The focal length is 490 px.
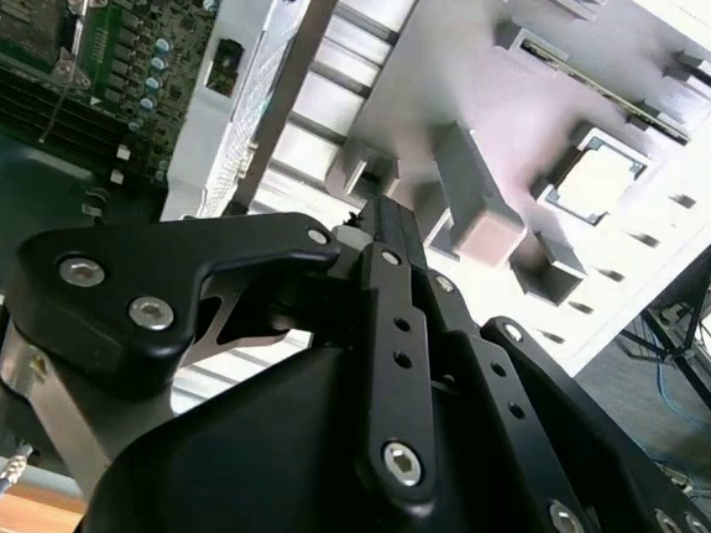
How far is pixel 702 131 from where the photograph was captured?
0.35 metres

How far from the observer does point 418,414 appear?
0.240 ft

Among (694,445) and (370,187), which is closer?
(370,187)

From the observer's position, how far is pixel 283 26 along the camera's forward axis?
0.22 metres

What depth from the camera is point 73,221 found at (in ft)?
1.02

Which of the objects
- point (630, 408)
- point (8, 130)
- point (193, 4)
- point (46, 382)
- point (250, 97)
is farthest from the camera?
point (630, 408)

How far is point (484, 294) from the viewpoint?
0.44 metres

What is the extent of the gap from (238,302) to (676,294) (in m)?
1.58

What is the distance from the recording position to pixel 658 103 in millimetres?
334

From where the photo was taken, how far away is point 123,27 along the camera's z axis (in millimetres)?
299

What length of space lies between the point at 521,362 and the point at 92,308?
0.09m

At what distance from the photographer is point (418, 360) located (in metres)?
0.09

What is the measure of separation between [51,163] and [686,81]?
43.3cm

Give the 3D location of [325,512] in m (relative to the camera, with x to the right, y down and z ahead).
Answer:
(-0.004, 0.030, 0.061)

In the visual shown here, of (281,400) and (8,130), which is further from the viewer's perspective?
(8,130)

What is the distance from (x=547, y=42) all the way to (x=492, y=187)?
11.1 cm

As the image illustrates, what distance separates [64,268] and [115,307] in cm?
1.0

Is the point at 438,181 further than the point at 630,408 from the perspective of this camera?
No

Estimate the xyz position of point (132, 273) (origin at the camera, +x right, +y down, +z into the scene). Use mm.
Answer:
(-35, 1, 78)

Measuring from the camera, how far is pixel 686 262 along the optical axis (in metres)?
0.41

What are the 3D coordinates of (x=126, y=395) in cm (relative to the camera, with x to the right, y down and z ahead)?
(-3.3, 1.9, 7.0)

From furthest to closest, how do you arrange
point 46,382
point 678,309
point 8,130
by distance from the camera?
point 678,309, point 8,130, point 46,382

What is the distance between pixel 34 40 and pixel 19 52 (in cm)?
1.5
